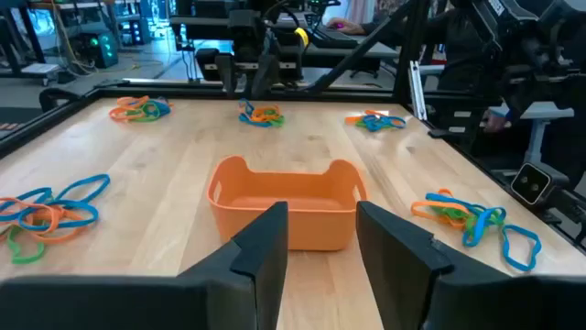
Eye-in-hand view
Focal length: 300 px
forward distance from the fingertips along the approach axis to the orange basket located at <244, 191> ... 23.1 cm
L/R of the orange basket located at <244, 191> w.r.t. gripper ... Left
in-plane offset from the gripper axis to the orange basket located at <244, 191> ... Left by 7.2 cm and down by 9.4 cm
